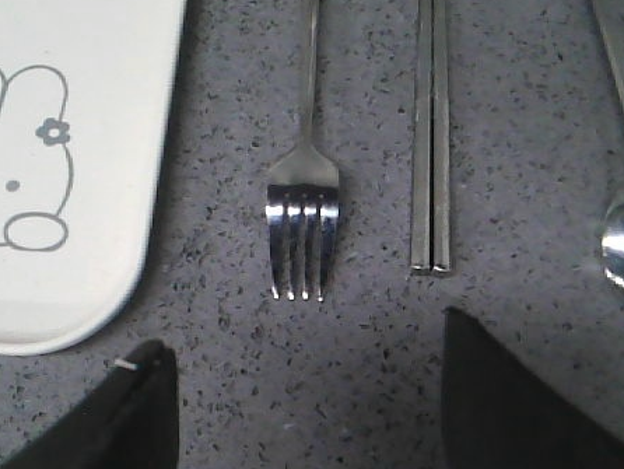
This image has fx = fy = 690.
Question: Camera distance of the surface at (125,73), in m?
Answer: Roughly 0.251 m from the viewpoint.

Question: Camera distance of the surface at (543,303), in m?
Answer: Roughly 0.228 m from the viewpoint.

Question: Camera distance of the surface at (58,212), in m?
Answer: Roughly 0.230 m from the viewpoint.

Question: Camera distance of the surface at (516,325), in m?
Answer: Roughly 0.225 m from the viewpoint.

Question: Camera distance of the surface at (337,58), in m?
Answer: Roughly 0.260 m from the viewpoint.

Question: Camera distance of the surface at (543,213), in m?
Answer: Roughly 0.240 m from the viewpoint.

